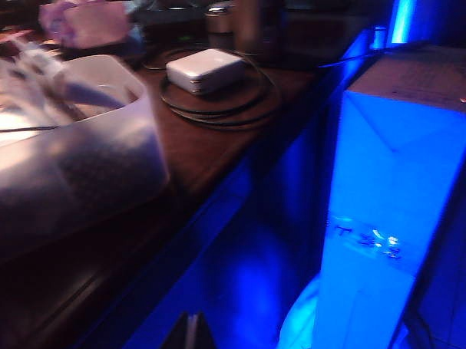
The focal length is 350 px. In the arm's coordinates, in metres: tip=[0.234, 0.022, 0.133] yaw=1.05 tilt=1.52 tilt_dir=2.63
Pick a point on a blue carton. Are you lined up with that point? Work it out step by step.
Blue carton: pixel (397, 192)
Going straight down, the gripper lands: below the picture
Offset right in the picture ≈ 0.166 m
Offset up in the picture ≈ 0.242 m
Picture right, in the arm's axes = (cos(yaw), sin(yaw)) = (cos(1.05), sin(1.05)) = (0.498, 0.867)
Picture up, in the arm's axes = (-sin(yaw), cos(yaw)) = (-0.867, 0.498)
Move = offset right × picture right + offset up × picture up = 0.166 × (0.498, 0.867) + 0.242 × (-0.867, 0.498) = (-0.127, 0.264) m
Target = tip + move = (0.234, 0.022) + (-0.127, 0.264) = (0.107, 0.286) m
Length of the move = √((-0.127)² + 0.264²) = 0.293 m
Lined up (within 0.02 m)? 0.293 ≥ 0.02, so no
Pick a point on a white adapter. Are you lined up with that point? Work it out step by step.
White adapter: pixel (203, 69)
Going straight down, the gripper lands: below the picture
Offset right in the picture ≈ -0.033 m
Offset up in the picture ≈ 0.391 m
Picture right, in the arm's axes = (cos(yaw), sin(yaw)) = (cos(1.05), sin(1.05)) = (0.498, 0.867)
Picture up, in the arm's axes = (-sin(yaw), cos(yaw)) = (-0.867, 0.498)
Move = offset right × picture right + offset up × picture up = -0.033 × (0.498, 0.867) + 0.391 × (-0.867, 0.498) = (-0.355, 0.166) m
Target = tip + move = (0.234, 0.022) + (-0.355, 0.166) = (-0.121, 0.188) m
Length of the move = √((-0.355)² + 0.166²) = 0.392 m
Lined up (within 0.02 m)? 0.392 ≥ 0.02, so no
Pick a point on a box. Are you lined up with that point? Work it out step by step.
Box: pixel (90, 153)
Going straight down, the gripper lands: below the picture
Offset right in the picture ≈ -0.094 m
Offset up in the picture ≈ 0.155 m
Picture right, in the arm's axes = (cos(yaw), sin(yaw)) = (cos(1.05), sin(1.05)) = (0.498, 0.867)
Picture up, in the arm's axes = (-sin(yaw), cos(yaw)) = (-0.867, 0.498)
Move = offset right × picture right + offset up × picture up = -0.094 × (0.498, 0.867) + 0.155 × (-0.867, 0.498) = (-0.181, -0.004) m
Target = tip + move = (0.234, 0.022) + (-0.181, -0.004) = (0.053, 0.018) m
Length of the move = √((-0.181)² + (-0.004)²) = 0.181 m
Lined up (within 0.02 m)? 0.181 ≥ 0.02, so no
